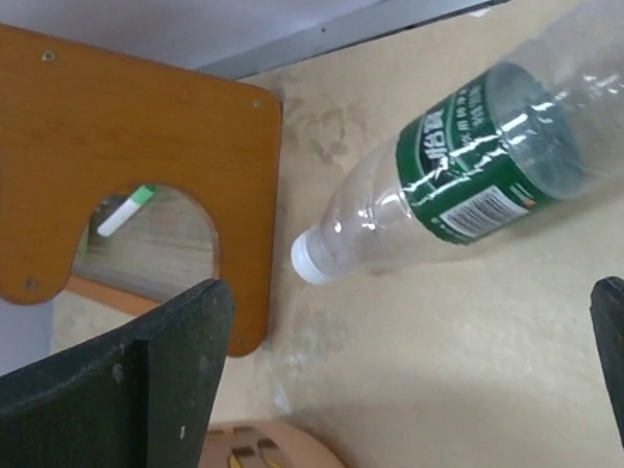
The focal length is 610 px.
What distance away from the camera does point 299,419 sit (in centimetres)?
42.1

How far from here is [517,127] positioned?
22.1 centimetres

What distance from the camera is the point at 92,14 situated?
452mm

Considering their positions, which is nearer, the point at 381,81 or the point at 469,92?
the point at 469,92

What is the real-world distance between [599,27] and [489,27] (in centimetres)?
6.5

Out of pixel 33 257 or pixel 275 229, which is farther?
pixel 275 229

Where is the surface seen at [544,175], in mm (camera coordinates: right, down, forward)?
(90, -23, 225)

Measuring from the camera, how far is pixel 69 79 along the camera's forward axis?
0.370 metres

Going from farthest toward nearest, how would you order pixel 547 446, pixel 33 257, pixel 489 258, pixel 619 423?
pixel 33 257 → pixel 489 258 → pixel 547 446 → pixel 619 423

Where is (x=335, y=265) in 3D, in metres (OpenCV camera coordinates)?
(0.015, 0.018, 0.360)

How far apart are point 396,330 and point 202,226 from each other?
0.804 ft

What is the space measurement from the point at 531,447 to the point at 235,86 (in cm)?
29.8

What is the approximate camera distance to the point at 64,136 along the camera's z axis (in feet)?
1.213

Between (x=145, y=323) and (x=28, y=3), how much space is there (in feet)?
1.281

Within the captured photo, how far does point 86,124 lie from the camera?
14.84 inches

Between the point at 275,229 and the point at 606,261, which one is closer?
the point at 606,261

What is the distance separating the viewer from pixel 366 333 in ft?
1.213

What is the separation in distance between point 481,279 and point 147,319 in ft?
0.703

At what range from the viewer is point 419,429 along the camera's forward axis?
33.2cm

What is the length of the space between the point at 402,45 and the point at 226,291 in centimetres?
24.8

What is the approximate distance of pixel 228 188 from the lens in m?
0.432

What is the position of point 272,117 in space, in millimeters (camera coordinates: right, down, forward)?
(-27, -84, 449)

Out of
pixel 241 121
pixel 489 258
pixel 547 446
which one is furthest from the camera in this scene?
pixel 241 121
